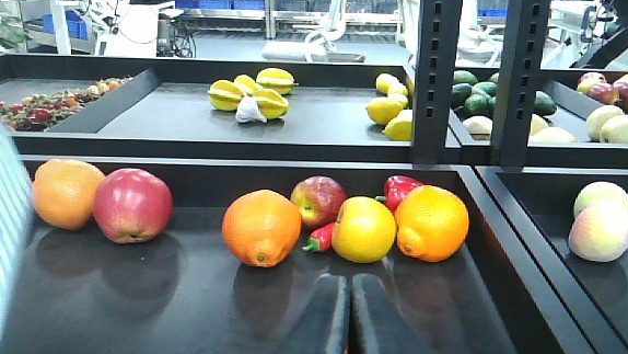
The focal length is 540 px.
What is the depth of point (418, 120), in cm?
81.8
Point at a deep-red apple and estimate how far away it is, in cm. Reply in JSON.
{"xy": [132, 210], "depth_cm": 67.7}
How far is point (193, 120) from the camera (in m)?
1.238
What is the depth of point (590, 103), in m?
1.328
